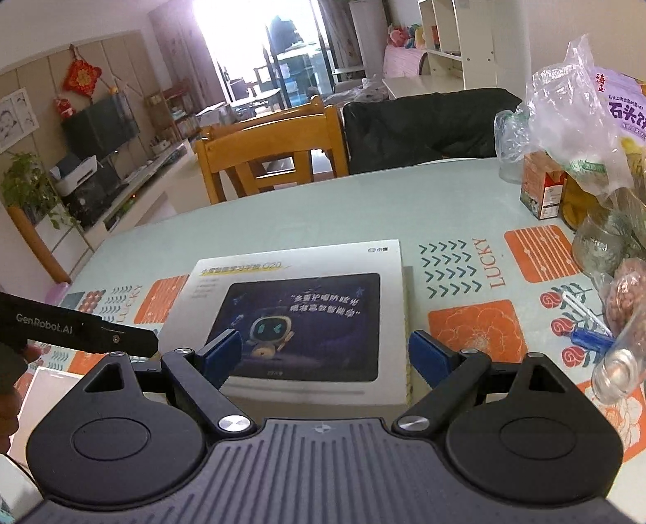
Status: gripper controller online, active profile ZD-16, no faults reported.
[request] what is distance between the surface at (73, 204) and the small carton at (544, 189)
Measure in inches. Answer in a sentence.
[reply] The Euclidean distance from the surface at (73, 204) to the small carton at (544, 189) measures 114.6 inches.
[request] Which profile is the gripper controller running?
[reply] ZD-16
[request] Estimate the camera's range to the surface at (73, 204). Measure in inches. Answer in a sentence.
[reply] The depth of the surface at (73, 204) is 75.3 inches.
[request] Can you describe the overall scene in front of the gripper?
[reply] The gripper is facing a dining table in a home, with a pale tablecloth that has orange and floral patterns. A flat box showing a cartoon robot on a dark screen lies on the table, with plastic bags and glassware to the right. Behind it are wooden chairs, a television against the wall and a bright window.
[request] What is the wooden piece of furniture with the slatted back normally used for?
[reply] Sitting on
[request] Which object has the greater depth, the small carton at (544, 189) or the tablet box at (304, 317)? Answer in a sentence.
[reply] Comparing the tablet box at (304, 317) and the small carton at (544, 189), the more distant object is the small carton.
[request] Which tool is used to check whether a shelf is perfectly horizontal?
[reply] A spirit level
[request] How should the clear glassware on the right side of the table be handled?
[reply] Grip it gently and move it slowly, since glass can break and other items are crowded around it.
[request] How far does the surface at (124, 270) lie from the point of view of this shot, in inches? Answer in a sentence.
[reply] The surface at (124, 270) lies at roughly 21.9 inches from the camera.
